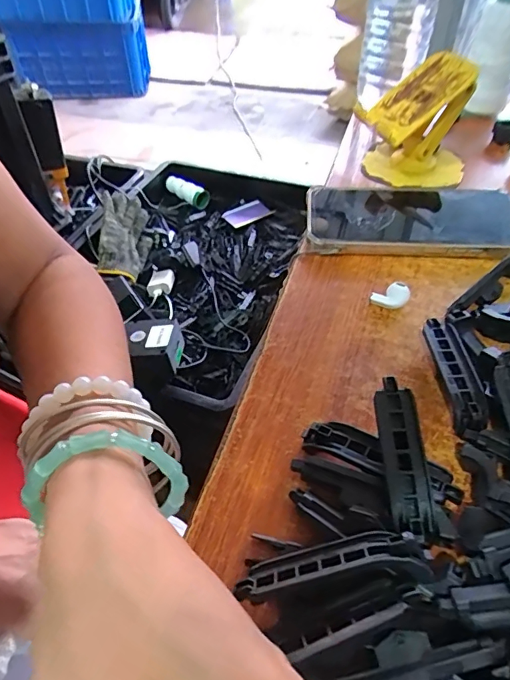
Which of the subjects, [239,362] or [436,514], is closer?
[436,514]

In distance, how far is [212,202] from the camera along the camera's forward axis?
1076mm

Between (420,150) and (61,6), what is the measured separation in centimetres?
217.1

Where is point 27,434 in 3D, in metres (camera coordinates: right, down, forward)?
(-0.092, 0.038, 0.193)

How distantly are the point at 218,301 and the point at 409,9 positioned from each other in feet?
1.609

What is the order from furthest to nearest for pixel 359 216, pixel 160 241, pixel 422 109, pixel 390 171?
pixel 160 241
pixel 359 216
pixel 390 171
pixel 422 109

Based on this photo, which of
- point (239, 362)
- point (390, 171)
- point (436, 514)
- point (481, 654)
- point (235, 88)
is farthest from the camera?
point (235, 88)

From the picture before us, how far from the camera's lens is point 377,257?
35.6 cm

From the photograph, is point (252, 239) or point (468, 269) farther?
point (252, 239)

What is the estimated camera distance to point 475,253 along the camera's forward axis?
13.81 inches

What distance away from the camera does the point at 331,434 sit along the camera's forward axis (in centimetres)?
23.6

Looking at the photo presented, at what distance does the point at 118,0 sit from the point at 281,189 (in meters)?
1.582

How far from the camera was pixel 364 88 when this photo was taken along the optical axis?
53.4 cm

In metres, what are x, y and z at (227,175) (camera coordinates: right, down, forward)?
(-0.061, -0.362, 1.053)

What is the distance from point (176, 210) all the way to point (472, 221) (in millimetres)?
716

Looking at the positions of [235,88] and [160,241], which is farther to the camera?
[235,88]

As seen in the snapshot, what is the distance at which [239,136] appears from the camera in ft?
6.117

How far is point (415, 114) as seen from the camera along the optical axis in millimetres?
396

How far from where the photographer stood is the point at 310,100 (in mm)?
2090

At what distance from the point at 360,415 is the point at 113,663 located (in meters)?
0.185

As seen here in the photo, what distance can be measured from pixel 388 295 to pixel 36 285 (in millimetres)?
212

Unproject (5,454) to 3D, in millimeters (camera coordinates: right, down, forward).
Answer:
(-263, 121, 504)

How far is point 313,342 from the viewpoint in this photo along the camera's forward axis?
299 millimetres
